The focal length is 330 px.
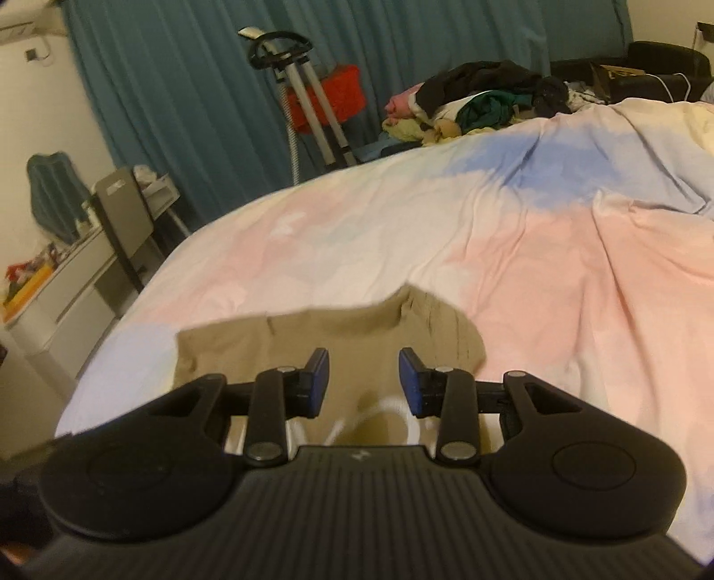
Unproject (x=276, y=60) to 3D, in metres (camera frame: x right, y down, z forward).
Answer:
(-0.268, -0.673, 0.846)

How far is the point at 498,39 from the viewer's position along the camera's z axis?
113.3cm

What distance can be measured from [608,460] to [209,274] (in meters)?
0.55

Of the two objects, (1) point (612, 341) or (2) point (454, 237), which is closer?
(1) point (612, 341)

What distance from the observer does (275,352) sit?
0.25m

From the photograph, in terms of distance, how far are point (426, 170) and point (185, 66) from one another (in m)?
1.52

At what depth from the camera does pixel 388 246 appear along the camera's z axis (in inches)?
15.43

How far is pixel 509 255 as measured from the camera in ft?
1.01

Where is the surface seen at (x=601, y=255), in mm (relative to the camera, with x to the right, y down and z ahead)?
(228, -20, 256)

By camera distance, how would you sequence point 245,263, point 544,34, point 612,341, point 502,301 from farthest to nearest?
point 544,34 → point 245,263 → point 502,301 → point 612,341

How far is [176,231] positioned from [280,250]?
150.1 centimetres

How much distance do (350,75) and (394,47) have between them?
16.19 inches

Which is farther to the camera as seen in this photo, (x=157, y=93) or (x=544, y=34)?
(x=157, y=93)

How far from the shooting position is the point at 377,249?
395 mm

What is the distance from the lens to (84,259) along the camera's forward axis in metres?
0.94

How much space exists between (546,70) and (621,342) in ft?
5.01

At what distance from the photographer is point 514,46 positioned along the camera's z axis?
111.3 centimetres

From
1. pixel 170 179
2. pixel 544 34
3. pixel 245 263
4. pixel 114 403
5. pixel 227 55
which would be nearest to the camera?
pixel 114 403

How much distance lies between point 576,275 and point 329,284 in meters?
0.26

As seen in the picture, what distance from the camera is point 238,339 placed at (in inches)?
10.85

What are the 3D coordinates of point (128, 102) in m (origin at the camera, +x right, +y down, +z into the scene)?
(-1.313, -0.978, 1.314)

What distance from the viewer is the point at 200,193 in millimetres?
1646
